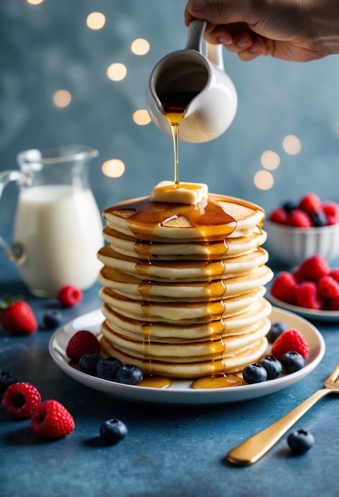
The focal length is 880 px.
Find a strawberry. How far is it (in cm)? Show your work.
Location: (290, 344)
Endpoints: (272, 346), (306, 342)
Apparent size = sqrt((306 - 272)^2 + (346 - 342)^2) = 34 px
Actual size: about 2.6 cm
Distance = focal length * actual size / apparent size = 880 * 2.6 / 34 = 67.3 cm
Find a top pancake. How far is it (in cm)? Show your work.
Location: (184, 219)
Endpoints: (106, 219), (263, 218)
Apparent size = sqrt((263 - 106)^2 + (219 - 218)^2) = 157 px
Actual size: about 11.1 cm
Distance = focal length * actual size / apparent size = 880 * 11.1 / 157 = 62.2 cm
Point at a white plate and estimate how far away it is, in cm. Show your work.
Location: (184, 385)
Endpoints: (55, 361), (311, 369)
Apparent size = sqrt((311 - 55)^2 + (369 - 361)^2) = 256 px
Actual size: about 17.1 cm
Distance = focal length * actual size / apparent size = 880 * 17.1 / 256 = 58.8 cm
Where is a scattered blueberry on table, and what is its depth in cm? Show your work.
Location: (300, 441)
Endpoints: (287, 442), (313, 439)
Apparent size = sqrt((313 - 287)^2 + (442 - 439)^2) = 26 px
Actual size: about 1.7 cm
Distance = focal length * actual size / apparent size = 880 * 1.7 / 26 = 57.5 cm
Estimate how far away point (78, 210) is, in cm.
84.6
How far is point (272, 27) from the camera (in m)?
0.69
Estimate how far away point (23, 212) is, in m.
0.84
